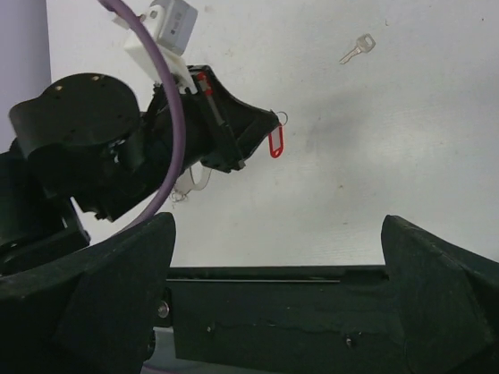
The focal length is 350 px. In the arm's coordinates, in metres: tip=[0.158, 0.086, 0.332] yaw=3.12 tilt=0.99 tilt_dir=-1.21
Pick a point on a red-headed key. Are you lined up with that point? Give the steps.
Red-headed key: at (275, 143)
Going straight down, the gripper lands at: (408, 195)
Error right in the picture ≈ -0.188 m
Error up in the picture ≈ 0.073 m
Picture right, in the arm's axes = (cos(yaw), sin(yaw)) = (cos(3.12), sin(3.12)) = (-1.000, 0.022)
Picture up, in the arm's axes = (-sin(yaw), cos(yaw)) = (-0.022, -1.000)
Move = error right × picture right + error up × picture up = -0.188 × (-1.000, 0.022) + 0.073 × (-0.022, -1.000) = (0.186, -0.077) m
New position = tip + move = (0.158, 0.086) + (0.186, -0.077) = (0.344, 0.009) m
Length of the move = √(0.186² + (-0.077)²) = 0.201 m
Lined up (within 0.02 m)? 0.201 ≥ 0.02, so no
